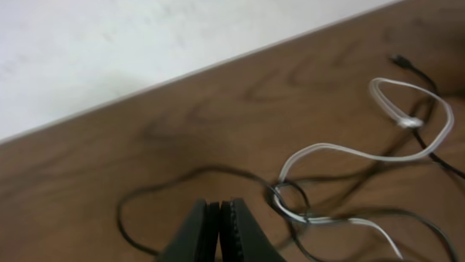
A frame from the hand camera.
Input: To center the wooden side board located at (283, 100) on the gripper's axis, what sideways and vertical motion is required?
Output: Right 11.7 centimeters, down 9.3 centimeters.
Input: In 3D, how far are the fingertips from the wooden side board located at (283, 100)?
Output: 39.1 centimeters.
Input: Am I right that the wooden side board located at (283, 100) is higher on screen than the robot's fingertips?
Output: Yes.
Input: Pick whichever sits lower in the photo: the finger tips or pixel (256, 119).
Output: The finger tips.
